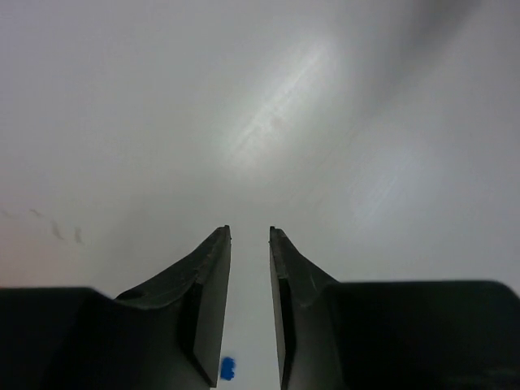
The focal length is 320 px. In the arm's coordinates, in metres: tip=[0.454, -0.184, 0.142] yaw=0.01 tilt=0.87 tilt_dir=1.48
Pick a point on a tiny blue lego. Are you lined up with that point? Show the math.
Tiny blue lego: pixel (228, 365)
Where the gripper would land, going straight down: (239, 215)
Offset right in the image ≈ -0.010 m
Offset up in the image ≈ -0.134 m
Image right, in the arm's axes = (cos(yaw), sin(yaw)) = (cos(0.01), sin(0.01)) = (1.000, 0.010)
Image up, in the arm's axes = (-sin(yaw), cos(yaw)) = (-0.010, 1.000)
Move = offset right · image right + offset up · image up = -0.010 · (1.000, 0.010) + (-0.134) · (-0.010, 1.000) = (-0.009, -0.134) m
Goal = tip + move = (0.454, -0.184) + (-0.009, -0.134) = (0.445, -0.318) m
Length of the move = √((-0.009)² + (-0.134)²) = 0.134 m
Lined up (within 0.02 m)? 0.134 ≥ 0.02, so no
